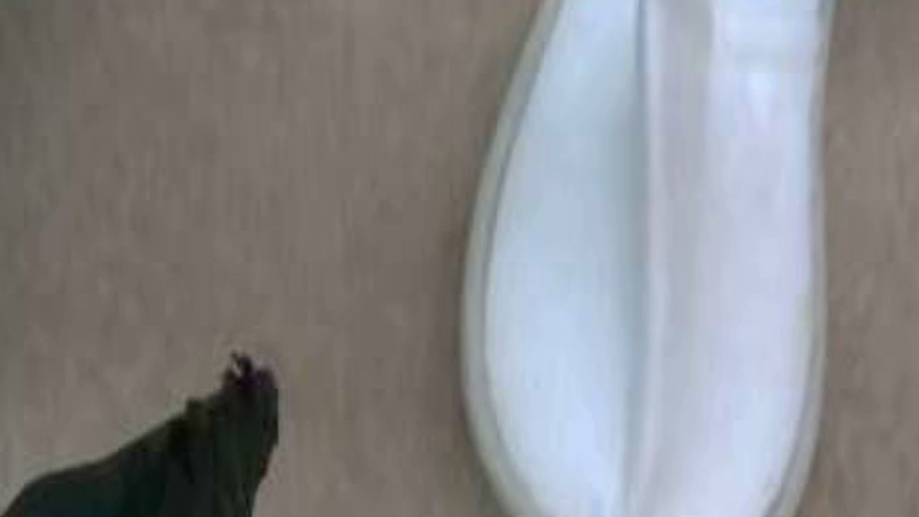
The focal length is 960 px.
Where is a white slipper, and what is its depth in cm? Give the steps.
Location: (639, 312)
Edge pixels: (499, 126), (819, 158)
Apparent span = √((819 - 499)² + (158 - 126)²) = 322 px
True span ≈ 10.2 cm
Depth = focal length · true span / apparent span = 960 · 10.2 / 322 = 30.4 cm
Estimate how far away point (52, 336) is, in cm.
27.1
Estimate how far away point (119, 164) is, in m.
0.28
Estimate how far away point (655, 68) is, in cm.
28.2
